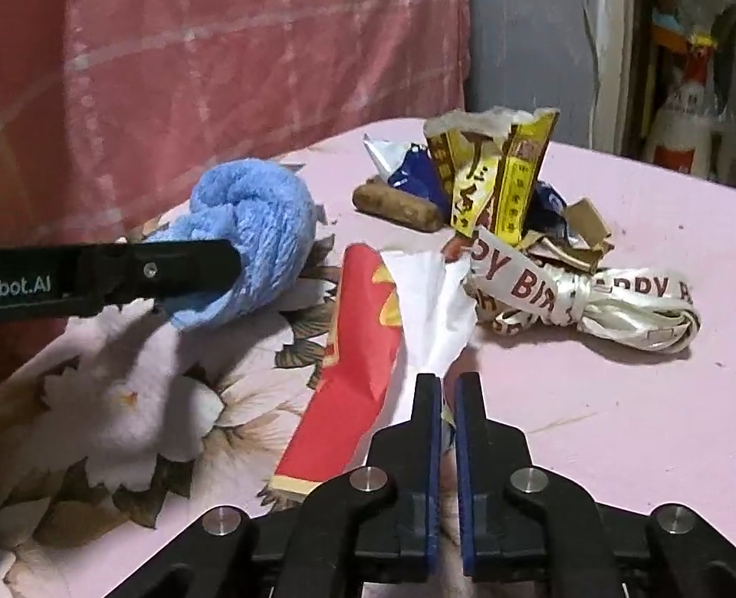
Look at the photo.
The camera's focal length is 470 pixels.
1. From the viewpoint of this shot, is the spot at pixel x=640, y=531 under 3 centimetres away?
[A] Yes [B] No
B
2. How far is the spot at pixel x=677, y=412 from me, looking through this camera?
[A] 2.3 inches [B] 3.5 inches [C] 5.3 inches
C
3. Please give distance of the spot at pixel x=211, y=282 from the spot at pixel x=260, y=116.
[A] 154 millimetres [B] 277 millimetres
B
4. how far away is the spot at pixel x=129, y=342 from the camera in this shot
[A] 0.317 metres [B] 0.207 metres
B
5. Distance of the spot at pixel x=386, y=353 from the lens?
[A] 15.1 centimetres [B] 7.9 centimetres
A
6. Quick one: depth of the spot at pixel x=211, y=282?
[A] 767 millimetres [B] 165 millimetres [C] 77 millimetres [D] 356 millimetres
B
